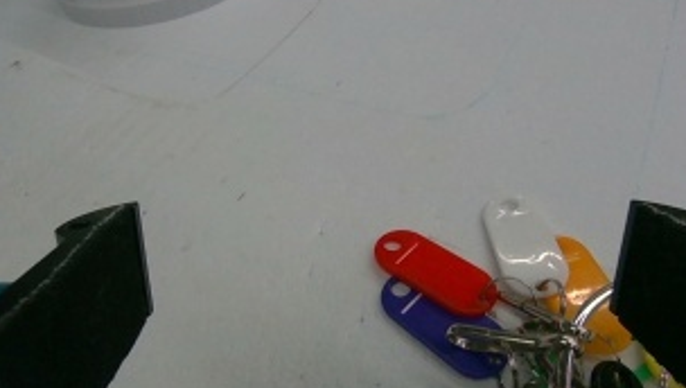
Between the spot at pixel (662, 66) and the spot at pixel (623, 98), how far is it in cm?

3.4

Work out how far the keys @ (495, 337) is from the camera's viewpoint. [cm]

14.7

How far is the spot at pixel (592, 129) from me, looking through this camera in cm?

22.1

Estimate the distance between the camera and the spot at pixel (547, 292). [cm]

16.2

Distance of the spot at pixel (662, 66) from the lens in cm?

24.5

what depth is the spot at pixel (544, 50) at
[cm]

26.4

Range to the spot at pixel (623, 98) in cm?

23.2

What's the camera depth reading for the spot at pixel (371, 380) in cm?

15.7

